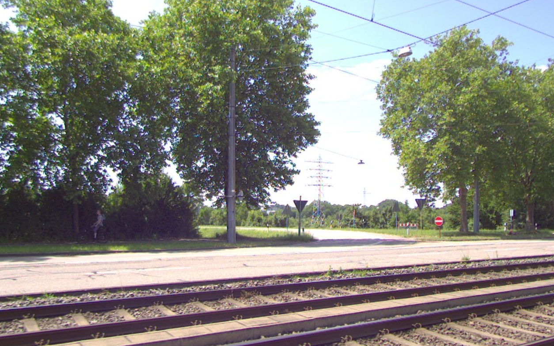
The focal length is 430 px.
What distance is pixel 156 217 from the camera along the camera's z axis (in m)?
29.5

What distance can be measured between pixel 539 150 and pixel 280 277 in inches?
1699

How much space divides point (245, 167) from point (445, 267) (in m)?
18.7

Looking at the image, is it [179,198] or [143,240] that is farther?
[179,198]

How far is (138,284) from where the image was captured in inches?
309

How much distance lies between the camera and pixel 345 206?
72566 millimetres

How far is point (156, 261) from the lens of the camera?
511 inches

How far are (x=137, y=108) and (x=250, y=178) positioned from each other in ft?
27.5

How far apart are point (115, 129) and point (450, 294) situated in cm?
2182

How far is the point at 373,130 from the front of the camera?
45.5 metres

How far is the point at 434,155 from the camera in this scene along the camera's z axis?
35610 mm

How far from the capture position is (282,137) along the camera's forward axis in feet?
98.1

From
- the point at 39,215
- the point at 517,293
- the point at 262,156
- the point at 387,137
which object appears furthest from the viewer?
the point at 387,137

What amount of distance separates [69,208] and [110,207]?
11.9ft

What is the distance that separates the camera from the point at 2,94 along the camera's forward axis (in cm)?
2334

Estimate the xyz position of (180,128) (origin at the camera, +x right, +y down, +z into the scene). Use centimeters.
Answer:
(-632, -276, 2805)

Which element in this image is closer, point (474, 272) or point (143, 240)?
point (474, 272)

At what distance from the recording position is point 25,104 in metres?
22.4

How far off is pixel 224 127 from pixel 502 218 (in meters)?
55.9

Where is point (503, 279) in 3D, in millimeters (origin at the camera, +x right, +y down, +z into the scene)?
(5264, 2408, 10569)

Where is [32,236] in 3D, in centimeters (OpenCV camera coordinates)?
(-1398, 346, 2354)

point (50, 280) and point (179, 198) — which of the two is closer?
point (50, 280)

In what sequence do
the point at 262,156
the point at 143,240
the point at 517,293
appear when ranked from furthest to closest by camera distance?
the point at 262,156 > the point at 143,240 > the point at 517,293
